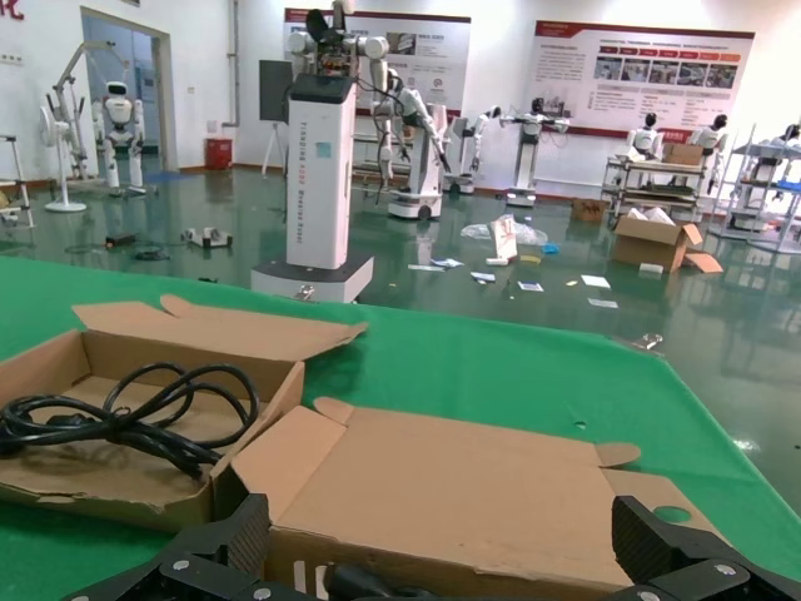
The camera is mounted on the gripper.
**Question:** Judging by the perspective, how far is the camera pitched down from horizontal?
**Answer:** ~20°

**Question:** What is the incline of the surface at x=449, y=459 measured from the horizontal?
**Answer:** ~13°

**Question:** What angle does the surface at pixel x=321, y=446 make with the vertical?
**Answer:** ~62°

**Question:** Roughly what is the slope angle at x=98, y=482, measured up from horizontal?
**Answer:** ~2°

